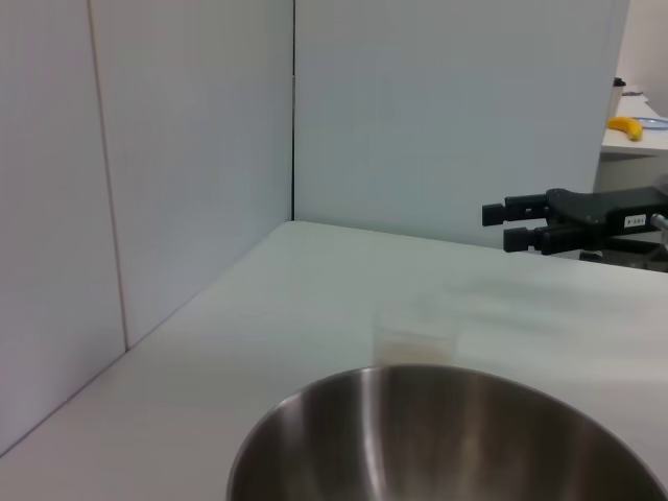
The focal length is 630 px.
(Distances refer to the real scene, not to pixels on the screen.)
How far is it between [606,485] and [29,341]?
1.280ft

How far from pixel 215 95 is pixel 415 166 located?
0.989ft

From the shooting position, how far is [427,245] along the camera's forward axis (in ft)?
2.762

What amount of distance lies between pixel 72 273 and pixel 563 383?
417mm

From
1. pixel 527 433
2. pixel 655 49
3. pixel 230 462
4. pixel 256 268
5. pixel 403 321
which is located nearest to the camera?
pixel 527 433

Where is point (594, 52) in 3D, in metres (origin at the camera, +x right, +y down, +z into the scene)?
(0.303, -0.228, 0.729)

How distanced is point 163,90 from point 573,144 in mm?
487

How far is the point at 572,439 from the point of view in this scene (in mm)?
373

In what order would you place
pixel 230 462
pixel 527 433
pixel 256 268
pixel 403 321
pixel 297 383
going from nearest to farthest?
pixel 527 433
pixel 230 462
pixel 297 383
pixel 403 321
pixel 256 268

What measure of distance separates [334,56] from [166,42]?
1.010 feet

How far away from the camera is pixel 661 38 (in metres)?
2.324

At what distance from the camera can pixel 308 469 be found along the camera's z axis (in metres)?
0.376

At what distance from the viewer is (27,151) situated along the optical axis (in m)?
0.432

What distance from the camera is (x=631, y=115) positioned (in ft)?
6.450

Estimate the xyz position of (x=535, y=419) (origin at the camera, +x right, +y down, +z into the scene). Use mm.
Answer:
(127, 101, 389)

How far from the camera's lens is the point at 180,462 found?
0.455m

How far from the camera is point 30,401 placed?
0.476 m

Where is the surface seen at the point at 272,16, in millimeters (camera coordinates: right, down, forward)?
(-64, -281, 759)

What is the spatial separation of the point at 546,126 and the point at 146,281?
502mm

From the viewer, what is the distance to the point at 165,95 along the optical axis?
1.880 feet

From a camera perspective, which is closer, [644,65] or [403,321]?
[403,321]

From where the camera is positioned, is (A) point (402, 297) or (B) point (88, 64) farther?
(A) point (402, 297)

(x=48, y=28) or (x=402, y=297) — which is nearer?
(x=48, y=28)
